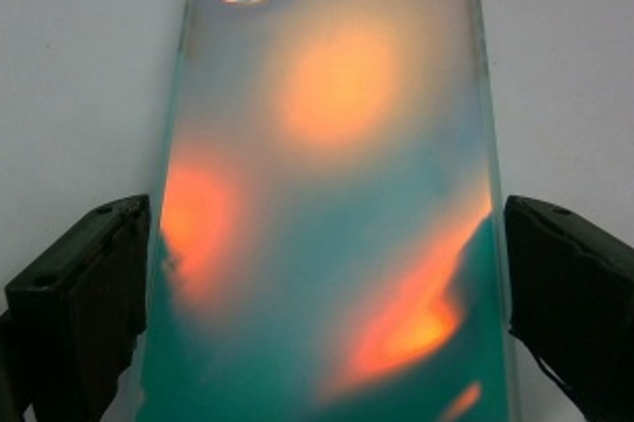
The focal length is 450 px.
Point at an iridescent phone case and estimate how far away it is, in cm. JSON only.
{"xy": [331, 231], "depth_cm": 8.3}
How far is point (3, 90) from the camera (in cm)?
11.9
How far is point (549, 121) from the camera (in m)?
0.119
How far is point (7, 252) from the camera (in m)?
0.105
